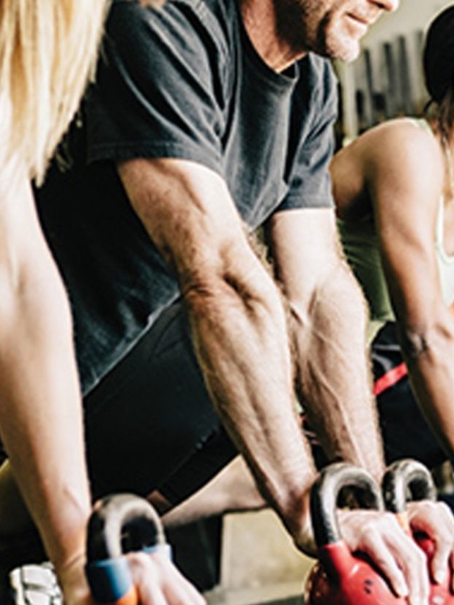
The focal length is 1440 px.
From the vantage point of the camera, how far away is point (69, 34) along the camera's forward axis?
1.46 m

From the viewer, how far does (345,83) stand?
6.28 metres

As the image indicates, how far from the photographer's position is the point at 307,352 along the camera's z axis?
2.33 m

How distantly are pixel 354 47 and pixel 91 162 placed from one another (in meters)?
0.47

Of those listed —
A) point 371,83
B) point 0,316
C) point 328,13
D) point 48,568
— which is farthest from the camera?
point 371,83

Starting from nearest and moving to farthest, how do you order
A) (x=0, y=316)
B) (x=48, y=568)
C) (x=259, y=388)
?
1. (x=0, y=316)
2. (x=259, y=388)
3. (x=48, y=568)

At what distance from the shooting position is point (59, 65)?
1466 mm

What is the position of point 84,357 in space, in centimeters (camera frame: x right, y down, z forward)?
(-22, 8, 220)

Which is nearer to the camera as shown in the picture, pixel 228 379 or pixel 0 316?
pixel 0 316

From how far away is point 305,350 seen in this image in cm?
233

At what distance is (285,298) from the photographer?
2360 mm

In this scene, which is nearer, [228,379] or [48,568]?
[228,379]

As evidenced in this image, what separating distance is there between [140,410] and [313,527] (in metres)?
0.89

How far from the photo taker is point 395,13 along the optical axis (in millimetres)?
6246

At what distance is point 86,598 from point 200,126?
86 cm

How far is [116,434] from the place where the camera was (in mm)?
2482

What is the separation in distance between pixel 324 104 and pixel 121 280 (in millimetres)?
490

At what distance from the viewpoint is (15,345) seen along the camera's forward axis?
1.43 m

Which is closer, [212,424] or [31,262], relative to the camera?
[31,262]

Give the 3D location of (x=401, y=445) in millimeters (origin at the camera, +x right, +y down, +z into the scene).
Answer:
(407, 333, 3372)

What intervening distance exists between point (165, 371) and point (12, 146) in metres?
1.09

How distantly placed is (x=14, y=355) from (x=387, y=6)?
1.04 meters

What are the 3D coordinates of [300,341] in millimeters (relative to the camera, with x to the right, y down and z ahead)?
(119, 63, 2339)
